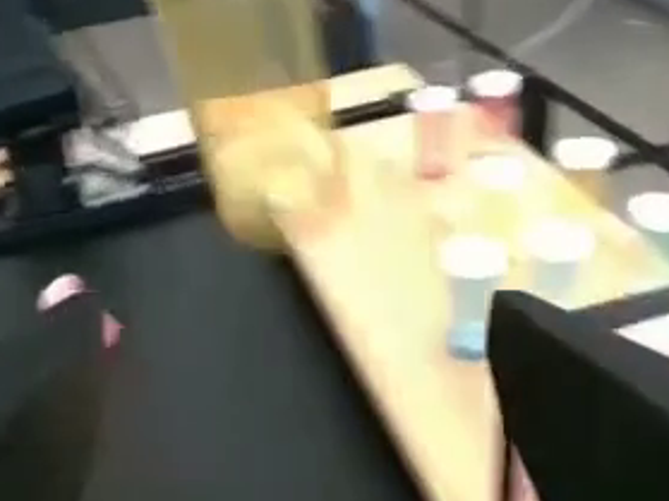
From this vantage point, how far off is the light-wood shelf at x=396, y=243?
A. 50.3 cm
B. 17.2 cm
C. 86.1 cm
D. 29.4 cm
A
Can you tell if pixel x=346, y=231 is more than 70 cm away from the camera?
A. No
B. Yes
A
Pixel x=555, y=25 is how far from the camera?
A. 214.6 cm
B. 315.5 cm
B
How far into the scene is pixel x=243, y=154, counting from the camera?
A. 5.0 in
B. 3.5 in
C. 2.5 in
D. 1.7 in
A
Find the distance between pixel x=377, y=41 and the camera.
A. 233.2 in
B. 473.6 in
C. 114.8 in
C
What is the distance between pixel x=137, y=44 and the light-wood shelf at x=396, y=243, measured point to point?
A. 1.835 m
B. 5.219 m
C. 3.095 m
C
